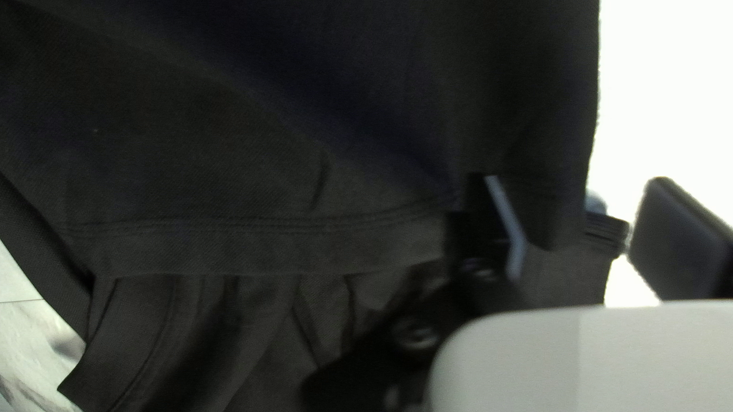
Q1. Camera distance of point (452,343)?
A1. 7.5 centimetres

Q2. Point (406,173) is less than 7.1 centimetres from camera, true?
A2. No

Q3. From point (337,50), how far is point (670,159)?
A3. 13.3 centimetres

